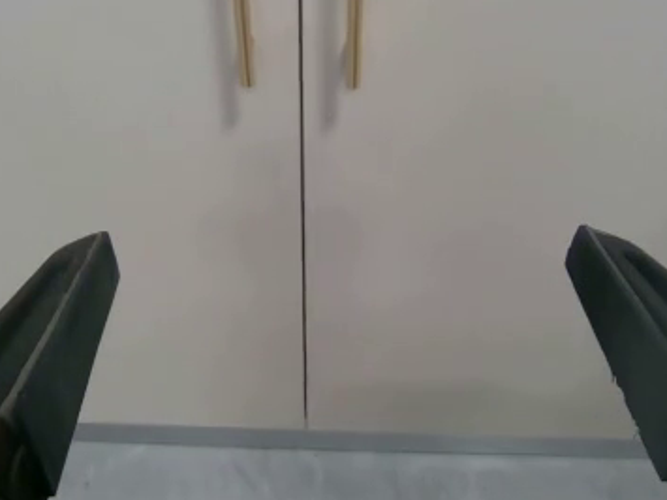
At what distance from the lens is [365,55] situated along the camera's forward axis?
18.90 inches

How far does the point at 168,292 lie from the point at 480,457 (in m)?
0.50

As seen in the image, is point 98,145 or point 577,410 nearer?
point 98,145

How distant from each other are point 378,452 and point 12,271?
522 millimetres

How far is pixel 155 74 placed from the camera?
487 millimetres

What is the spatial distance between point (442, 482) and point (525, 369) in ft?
0.74

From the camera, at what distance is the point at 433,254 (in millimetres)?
591

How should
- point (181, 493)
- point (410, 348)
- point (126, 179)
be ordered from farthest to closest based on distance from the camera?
point (181, 493), point (410, 348), point (126, 179)

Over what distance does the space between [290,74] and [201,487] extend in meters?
0.56

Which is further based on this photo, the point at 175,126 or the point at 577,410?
the point at 577,410

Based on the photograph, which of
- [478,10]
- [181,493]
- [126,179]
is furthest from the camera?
[181,493]

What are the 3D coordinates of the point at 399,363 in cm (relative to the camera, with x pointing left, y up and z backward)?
(-7.1, -12.7, -67.8)

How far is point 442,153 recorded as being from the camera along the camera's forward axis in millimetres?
529

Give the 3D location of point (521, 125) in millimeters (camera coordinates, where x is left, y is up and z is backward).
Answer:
(-153, 102, -515)

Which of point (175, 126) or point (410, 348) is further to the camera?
point (410, 348)

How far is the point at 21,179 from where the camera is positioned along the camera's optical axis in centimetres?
53.9

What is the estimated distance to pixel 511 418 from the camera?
0.73 m

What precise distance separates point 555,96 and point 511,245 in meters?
0.15

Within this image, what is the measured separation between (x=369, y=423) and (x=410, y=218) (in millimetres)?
297

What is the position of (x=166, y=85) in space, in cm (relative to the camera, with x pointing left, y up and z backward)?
(13.6, 13.2, -49.2)

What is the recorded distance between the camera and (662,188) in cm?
55.0

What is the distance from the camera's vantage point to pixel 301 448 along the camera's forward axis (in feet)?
2.73

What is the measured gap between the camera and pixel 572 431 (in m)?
0.74
